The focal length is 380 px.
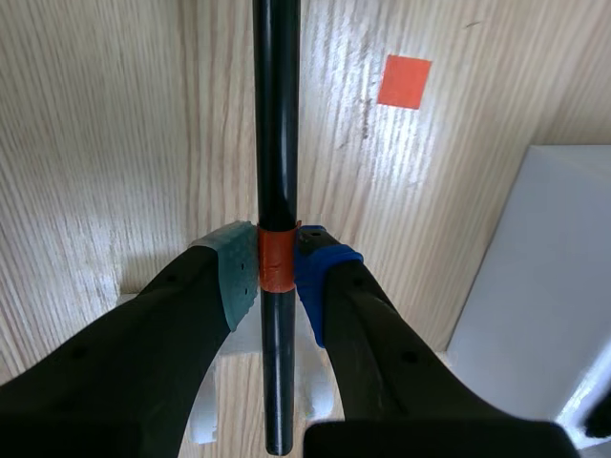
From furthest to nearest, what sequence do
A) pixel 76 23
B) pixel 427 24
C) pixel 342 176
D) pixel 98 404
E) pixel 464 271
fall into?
pixel 464 271 > pixel 342 176 > pixel 427 24 > pixel 76 23 > pixel 98 404

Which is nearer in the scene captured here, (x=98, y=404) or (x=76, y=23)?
(x=98, y=404)

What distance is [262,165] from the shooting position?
9.7cm

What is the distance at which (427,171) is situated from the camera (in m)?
0.176

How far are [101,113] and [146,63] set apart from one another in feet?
0.076

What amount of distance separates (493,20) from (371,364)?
0.482ft

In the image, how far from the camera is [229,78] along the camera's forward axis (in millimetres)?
131

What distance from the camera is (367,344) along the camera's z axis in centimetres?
6.5

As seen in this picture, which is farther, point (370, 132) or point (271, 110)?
point (370, 132)

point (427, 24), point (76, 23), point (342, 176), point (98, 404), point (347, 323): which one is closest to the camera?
point (98, 404)

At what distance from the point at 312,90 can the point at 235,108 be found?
0.030m

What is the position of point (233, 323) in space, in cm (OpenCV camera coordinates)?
(-2.2, 2.7, 10.4)

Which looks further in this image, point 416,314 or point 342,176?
point 416,314

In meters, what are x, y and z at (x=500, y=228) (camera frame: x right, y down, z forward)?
(0.104, 0.001, 0.204)

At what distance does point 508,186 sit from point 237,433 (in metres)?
0.231

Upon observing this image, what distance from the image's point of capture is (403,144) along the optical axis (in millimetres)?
164

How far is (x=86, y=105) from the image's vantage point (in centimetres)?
12.3

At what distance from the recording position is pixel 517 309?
0.638 feet

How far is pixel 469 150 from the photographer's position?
176mm

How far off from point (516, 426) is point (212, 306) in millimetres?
66

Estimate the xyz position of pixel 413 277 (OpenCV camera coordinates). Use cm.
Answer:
(5.8, 2.9, 21.3)

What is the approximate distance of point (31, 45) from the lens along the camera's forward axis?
11.1 centimetres

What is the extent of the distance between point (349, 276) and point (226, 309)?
0.036 m
